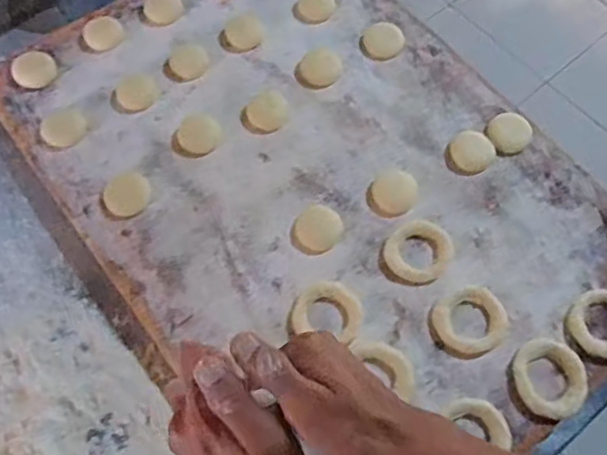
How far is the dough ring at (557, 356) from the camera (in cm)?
49.6
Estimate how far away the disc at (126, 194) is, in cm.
56.3
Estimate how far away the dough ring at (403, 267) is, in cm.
54.2
